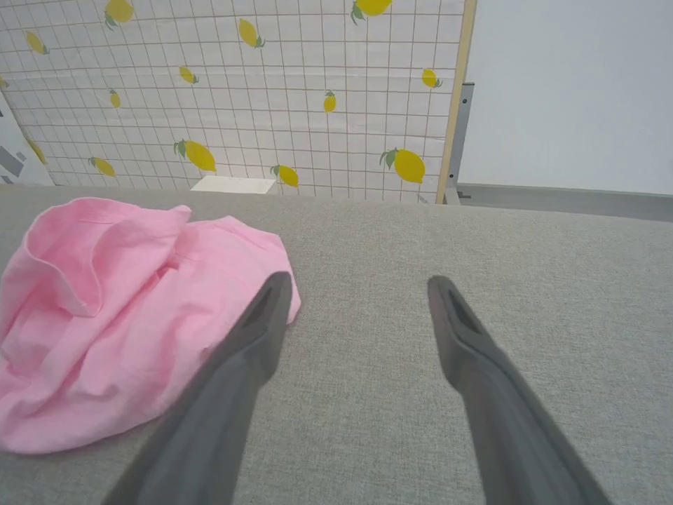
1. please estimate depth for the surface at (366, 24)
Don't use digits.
six hundred seventy-two millimetres
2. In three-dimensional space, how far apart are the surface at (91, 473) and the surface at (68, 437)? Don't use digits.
twenty-two millimetres
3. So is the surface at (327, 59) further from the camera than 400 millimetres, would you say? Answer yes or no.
yes
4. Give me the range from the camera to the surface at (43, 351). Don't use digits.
one hundred eighty-one millimetres
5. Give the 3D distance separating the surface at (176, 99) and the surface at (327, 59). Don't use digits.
three hundred ninety-one millimetres
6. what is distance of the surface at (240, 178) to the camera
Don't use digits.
nine hundred forty-two millimetres
